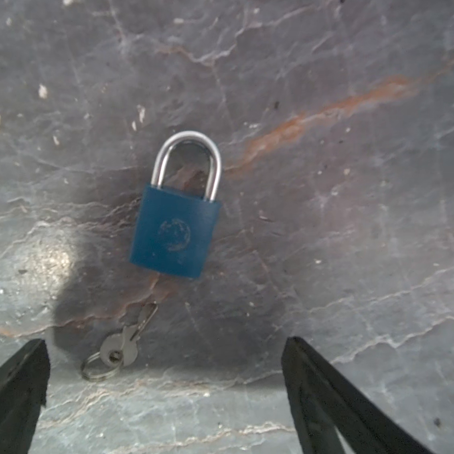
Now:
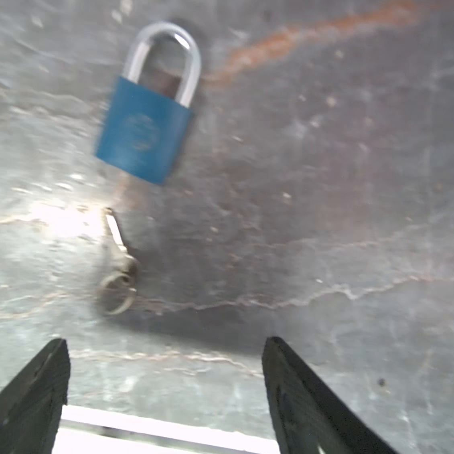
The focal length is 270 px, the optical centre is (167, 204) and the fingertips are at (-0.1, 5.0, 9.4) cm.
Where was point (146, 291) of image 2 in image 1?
[191, 375]
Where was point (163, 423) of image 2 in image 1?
out of view
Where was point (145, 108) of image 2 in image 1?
[176, 211]
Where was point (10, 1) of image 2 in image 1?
[28, 126]
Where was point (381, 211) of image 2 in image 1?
[409, 261]
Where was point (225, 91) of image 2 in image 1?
[246, 177]
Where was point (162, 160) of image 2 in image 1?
[197, 256]
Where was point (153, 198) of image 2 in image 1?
[188, 285]
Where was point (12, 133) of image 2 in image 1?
[38, 246]
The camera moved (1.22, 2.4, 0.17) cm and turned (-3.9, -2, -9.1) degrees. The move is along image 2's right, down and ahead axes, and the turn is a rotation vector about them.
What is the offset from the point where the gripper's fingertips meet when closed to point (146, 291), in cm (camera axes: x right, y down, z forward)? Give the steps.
Match in image 1: (191, 375)
Lens distortion: small
Without the rotation = (191, 375) rotated by (3.9, 2, 9.1) degrees = (174, 353)
Shift in y = 353 - 291 = 62 px
Pixels from centre = 353 - 204 = 149 px
Depth = (focal length × move down - pixels from centre × move ahead) / shift = (270 × 2.4 - 149 × 0.17) / 62 = (648 - 25.33) / 62 = 622.67 / 62 = 10.0 cm
Right of the camera ≈ -0.8 cm
Down from the camera ≈ 3.0 cm
Offset = (right, down, depth) - fingertips = (-0.8, 3.0, 10.0) - (-0.1, 5.0, 9.4) = (-0.7, -2.0, 0.6) cm
Is that point where the fingertips would close? maybe
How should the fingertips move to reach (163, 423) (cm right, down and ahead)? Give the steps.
Match in image 1: out of view, so can't triangulate
Estimated depth ≈ 12.9 cm
Right of the camera ≈ -0.2 cm
Down from the camera ≈ 9.8 cm
Offset = (right, down, depth) - fingertips = (-0.2, 9.8, 12.9) - (-0.1, 5.0, 9.4) = (-0.1, 4.8, 3.5) cm
Is that point where the fingertips would close? no
